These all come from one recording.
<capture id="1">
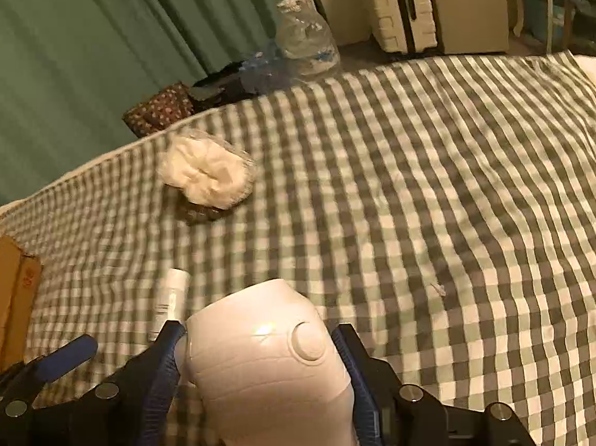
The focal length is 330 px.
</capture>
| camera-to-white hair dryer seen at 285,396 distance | 0.080 m |
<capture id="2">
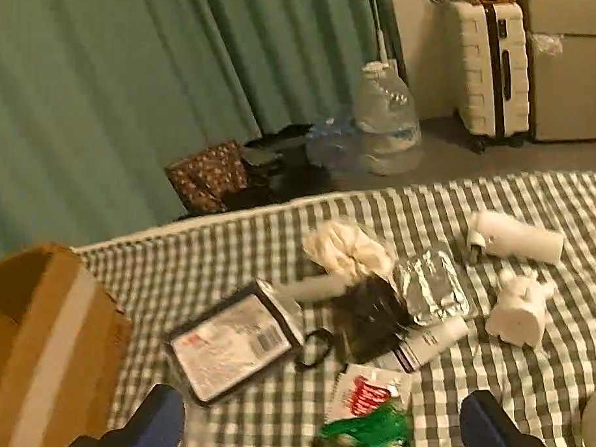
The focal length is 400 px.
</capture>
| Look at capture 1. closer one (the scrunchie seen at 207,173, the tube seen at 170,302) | the tube |
